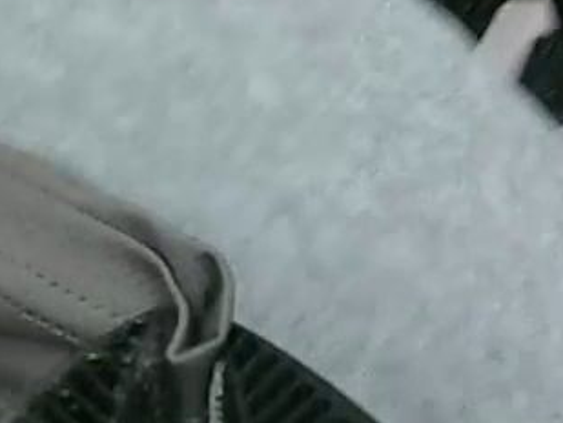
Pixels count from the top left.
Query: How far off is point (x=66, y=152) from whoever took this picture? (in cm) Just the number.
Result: 33.7
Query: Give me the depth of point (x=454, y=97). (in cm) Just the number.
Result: 42.6
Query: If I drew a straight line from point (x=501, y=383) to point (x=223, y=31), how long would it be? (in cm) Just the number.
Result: 21.4
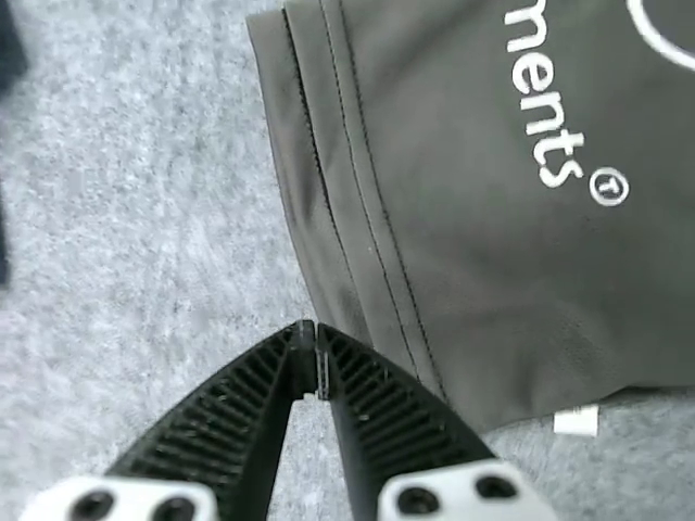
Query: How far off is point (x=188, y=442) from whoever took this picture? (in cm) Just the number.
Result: 8.6
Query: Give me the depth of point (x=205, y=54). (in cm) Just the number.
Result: 16.9
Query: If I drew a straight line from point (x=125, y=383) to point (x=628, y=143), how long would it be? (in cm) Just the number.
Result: 18.7
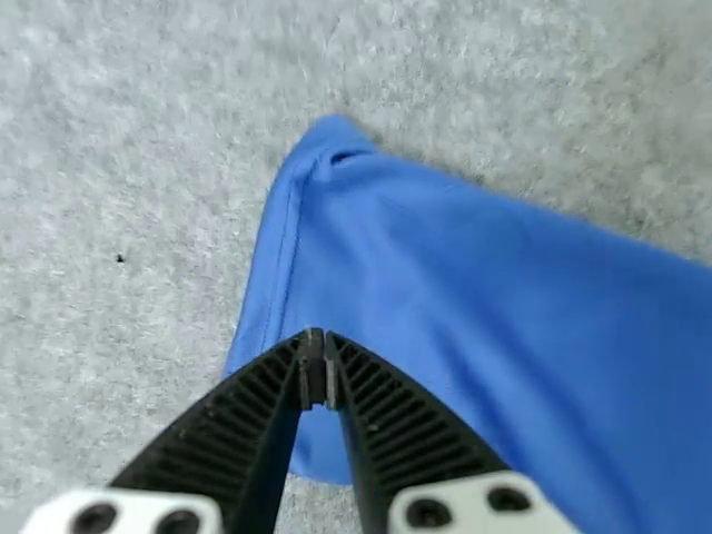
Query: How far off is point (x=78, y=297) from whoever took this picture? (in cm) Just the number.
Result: 20.9
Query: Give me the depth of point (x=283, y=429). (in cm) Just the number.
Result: 10.4
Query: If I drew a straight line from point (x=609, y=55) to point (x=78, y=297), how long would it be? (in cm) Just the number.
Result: 23.4
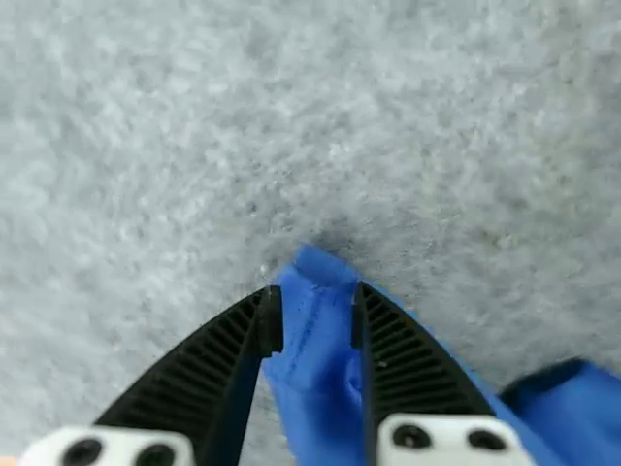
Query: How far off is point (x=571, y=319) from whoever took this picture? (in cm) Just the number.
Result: 15.2
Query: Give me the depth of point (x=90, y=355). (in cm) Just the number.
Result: 17.6
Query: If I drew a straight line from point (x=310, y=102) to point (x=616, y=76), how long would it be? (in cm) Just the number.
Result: 7.6
